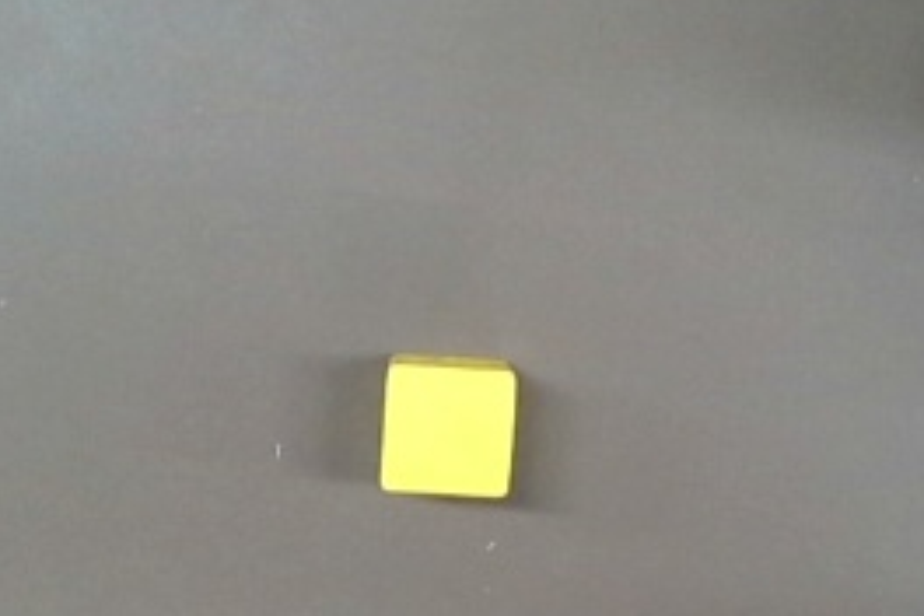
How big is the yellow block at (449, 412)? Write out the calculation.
Real size ≈ 5.2 cm
Edges: (444, 496), (453, 359)
Size in the image = √((453 − 444)² + (496 − 359)²) = 137 px
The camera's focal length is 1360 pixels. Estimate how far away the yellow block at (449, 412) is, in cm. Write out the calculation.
Distance from the camera = focal length × real size ÷ size in the image = 1360 × 5.2 ÷ 137 = 51.6 cm
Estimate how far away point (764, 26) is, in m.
0.549
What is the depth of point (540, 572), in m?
0.577
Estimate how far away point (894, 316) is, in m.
0.562
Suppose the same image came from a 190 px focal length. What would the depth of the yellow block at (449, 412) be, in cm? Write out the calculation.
Distance from the camera = focal length × real size ÷ size in the image = 190 × 5.2 ÷ 137 = 7.2 cm
